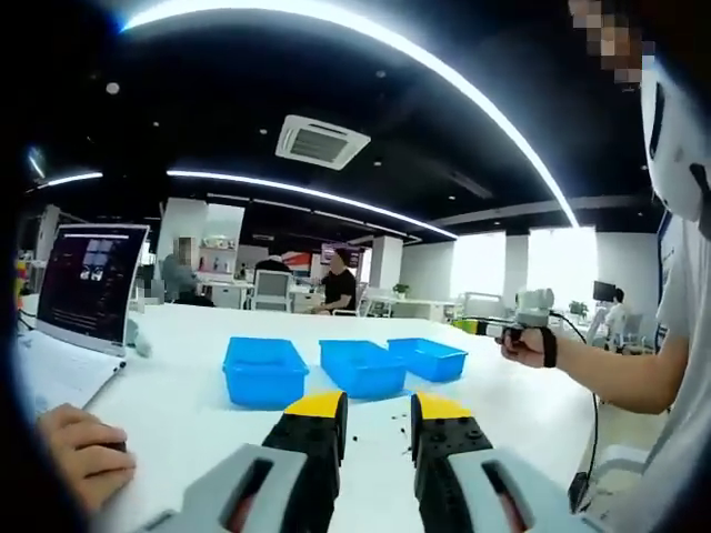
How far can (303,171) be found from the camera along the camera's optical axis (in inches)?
121.33

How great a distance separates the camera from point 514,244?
13.848 ft

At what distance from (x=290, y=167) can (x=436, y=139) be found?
81.14 inches

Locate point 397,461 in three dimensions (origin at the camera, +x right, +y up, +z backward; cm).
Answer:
(2.6, -17.8, -19.3)

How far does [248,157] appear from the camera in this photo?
99.70 inches

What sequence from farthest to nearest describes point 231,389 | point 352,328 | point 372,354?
1. point 352,328
2. point 372,354
3. point 231,389

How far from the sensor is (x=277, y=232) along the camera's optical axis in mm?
4891

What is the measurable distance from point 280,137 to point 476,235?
14.449 feet

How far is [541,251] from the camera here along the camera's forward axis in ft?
12.240

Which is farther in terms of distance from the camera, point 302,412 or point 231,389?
point 231,389

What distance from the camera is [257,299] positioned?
96.33 inches

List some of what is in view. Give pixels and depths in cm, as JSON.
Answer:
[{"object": "white worktop", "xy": [189, 405], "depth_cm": 20.1}]

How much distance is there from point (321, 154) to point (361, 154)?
1.728ft

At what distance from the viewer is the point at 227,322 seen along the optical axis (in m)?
0.689

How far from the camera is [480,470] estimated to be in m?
0.044

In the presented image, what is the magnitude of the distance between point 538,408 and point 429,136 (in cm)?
266.9

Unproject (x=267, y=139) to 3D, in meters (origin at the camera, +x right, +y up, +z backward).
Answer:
(-1.275, 1.812, -2.205)

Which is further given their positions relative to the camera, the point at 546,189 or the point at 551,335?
the point at 546,189
